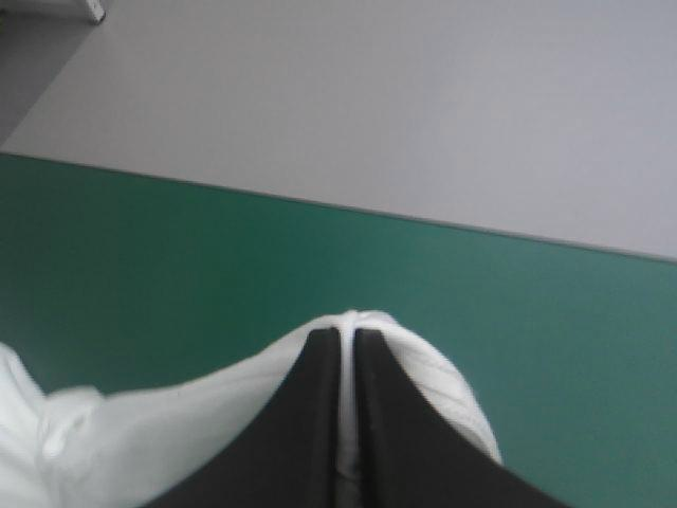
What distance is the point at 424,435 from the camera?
0.250 ft

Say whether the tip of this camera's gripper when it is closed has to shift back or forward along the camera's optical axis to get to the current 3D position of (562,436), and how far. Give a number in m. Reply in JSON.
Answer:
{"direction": "forward", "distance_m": 0.210}

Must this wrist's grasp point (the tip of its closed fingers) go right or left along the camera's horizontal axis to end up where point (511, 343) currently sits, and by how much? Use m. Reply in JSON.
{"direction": "right", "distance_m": 0.120}

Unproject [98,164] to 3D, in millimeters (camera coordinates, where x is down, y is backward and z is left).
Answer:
(-63, -512, 232)

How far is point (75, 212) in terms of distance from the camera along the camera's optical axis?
48.6 centimetres

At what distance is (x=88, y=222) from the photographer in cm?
47.7

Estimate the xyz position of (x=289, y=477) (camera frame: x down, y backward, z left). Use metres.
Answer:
(0.031, -0.065, 0.006)

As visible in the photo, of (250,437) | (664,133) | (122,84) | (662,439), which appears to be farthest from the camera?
(122,84)

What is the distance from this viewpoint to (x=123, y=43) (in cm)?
60.2

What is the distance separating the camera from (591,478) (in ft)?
1.044

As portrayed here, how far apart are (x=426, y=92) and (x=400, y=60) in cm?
5.1

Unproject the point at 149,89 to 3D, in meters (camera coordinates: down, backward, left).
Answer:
(-0.147, -0.553, 0.197)

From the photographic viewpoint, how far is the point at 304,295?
1.333 ft

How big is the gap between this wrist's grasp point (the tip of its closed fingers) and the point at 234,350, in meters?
0.286

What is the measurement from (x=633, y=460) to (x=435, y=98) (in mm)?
322

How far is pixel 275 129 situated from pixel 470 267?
0.226m

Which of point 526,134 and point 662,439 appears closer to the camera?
point 662,439

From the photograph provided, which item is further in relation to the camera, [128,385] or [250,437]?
[128,385]

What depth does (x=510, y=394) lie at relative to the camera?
13.72 inches

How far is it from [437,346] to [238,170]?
238 mm

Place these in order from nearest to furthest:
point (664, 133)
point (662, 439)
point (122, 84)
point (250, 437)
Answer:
point (250, 437), point (662, 439), point (664, 133), point (122, 84)

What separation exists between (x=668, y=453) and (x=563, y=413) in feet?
0.202

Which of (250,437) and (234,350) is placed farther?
(234,350)

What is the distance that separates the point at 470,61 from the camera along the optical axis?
502mm

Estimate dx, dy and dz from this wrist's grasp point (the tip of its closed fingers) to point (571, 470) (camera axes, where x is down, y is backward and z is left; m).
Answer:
(0.115, -0.200, -0.142)

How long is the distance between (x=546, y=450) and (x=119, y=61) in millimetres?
556

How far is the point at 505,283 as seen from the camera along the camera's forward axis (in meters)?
0.387
